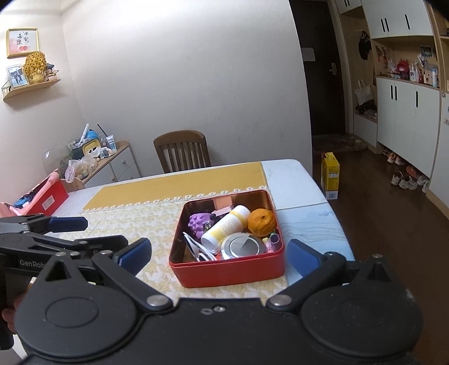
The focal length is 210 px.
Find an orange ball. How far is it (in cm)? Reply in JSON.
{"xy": [261, 221], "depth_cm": 36.9}
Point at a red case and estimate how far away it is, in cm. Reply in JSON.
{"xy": [265, 266], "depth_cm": 29.8}
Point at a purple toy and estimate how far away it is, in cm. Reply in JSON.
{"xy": [197, 219], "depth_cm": 41.2}
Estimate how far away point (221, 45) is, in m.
1.07
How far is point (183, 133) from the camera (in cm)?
127.6
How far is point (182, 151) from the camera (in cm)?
139.4
